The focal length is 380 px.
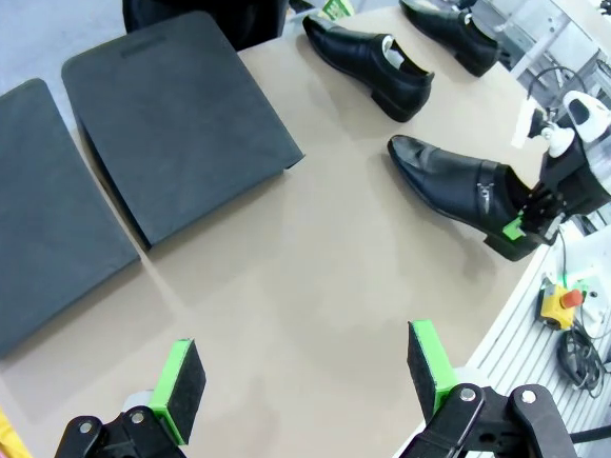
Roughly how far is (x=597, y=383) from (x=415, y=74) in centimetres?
80.9

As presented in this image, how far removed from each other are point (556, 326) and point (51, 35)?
98.15 inches

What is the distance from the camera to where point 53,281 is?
1.038 ft

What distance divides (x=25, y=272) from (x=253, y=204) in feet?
0.946

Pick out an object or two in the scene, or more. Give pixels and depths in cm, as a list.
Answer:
- stand [171,132]: 40.1 cm

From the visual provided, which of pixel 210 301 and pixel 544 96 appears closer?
pixel 210 301

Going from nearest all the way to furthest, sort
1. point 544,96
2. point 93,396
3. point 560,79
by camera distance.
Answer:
1. point 93,396
2. point 544,96
3. point 560,79

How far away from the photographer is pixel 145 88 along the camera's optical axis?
0.396 meters

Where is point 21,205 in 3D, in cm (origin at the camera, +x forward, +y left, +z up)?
(31.4, 29.0, 2.4)

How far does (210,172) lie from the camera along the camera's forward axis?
0.412m

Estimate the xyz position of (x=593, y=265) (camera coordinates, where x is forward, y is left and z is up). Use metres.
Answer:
(0.694, -0.658, -0.083)

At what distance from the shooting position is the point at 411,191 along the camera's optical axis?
57.3cm

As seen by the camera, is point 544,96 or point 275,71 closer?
point 275,71

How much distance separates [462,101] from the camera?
0.715 m

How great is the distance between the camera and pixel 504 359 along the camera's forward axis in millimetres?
658

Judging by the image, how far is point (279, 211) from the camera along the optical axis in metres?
0.496

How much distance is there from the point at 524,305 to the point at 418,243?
0.391 metres

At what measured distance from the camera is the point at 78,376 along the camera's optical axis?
1.132 feet
